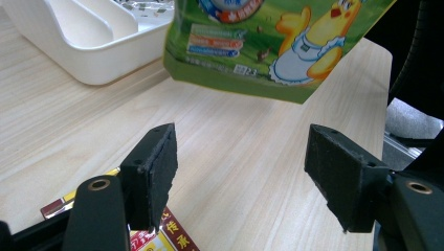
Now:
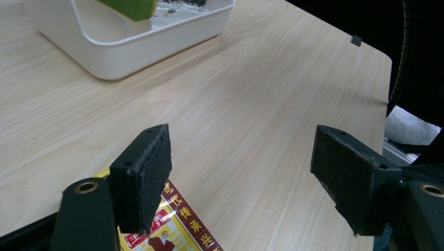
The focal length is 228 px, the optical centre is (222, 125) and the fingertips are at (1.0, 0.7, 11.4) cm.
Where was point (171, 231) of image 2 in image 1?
[156, 248]
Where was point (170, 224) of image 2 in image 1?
[155, 240]
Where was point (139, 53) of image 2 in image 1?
[126, 57]
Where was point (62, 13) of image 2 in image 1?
[40, 17]
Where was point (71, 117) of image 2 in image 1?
[55, 126]
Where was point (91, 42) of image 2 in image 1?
[73, 47]
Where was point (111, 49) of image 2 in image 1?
[95, 54]
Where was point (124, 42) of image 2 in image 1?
[108, 46]
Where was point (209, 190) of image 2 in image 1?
[200, 200]
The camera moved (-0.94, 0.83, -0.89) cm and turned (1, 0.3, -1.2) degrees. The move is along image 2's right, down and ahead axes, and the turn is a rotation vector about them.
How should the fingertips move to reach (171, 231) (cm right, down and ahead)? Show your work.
In image 1: (156, 248)
Lens distortion: small
Corrected for the turn = (156, 248) rotated by (-1, -0.3, 1.2) degrees = (151, 252)
Shift in y = 252 - 231 = 21 px
Pixels from centre = 252 - 125 = 127 px
Depth = (focal length * move down - pixels from centre * move ahead) / shift = (228 * 0.83 - 127 * (-0.89)) / 21 = (189.24 - (-113.03)) / 21 = 302.27 / 21 = 14.4 cm
Right of the camera = (x - centre x) * depth / focal length = (171 - 222) * 14.4 / 228 = -3.2 cm
Down from the camera = (y - centre y) * depth / focal length = (231 - 125) * 14.4 / 228 = 6.7 cm
From the fingertips = (right, down, depth) - fingertips = (-3.2, 6.7, 14.4) - (1.0, 0.7, 11.4) = (-4.2, 6.0, 3.0) cm
Between the fingers? no
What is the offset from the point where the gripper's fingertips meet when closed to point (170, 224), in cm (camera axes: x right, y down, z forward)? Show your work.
In image 1: (155, 240)
Lens distortion: small
Corrected for the turn = (155, 240) rotated by (-1, -0.3, 1.2) degrees = (151, 244)
Shift in y = 244 - 224 = 20 px
Pixels from centre = 244 - 125 = 119 px
Depth = (focal length * move down - pixels from centre * move ahead) / shift = (228 * 0.83 - 119 * (-0.89)) / 20 = (189.24 - (-105.91)) / 20 = 295.15 / 20 = 14.8 cm
Right of the camera = (x - centre x) * depth / focal length = (170 - 222) * 14.8 / 228 = -3.4 cm
Down from the camera = (y - centre y) * depth / focal length = (224 - 125) * 14.8 / 228 = 6.4 cm
From the fingertips = (right, down, depth) - fingertips = (-3.4, 6.4, 14.8) - (1.0, 0.7, 11.4) = (-4.4, 5.7, 3.4) cm
Between the fingers? no
